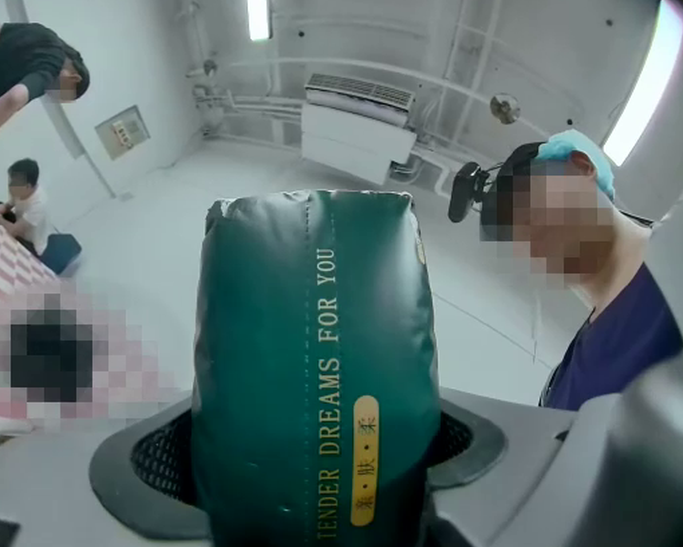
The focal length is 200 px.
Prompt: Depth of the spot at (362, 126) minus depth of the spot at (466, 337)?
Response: 0.27m

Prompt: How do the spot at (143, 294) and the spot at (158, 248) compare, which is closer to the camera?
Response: the spot at (143, 294)

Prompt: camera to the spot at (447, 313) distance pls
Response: 1.24m

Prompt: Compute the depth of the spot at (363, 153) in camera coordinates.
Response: 1.58m

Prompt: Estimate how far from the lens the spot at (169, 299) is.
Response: 1.04m

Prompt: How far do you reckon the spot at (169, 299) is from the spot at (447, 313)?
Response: 1.84m

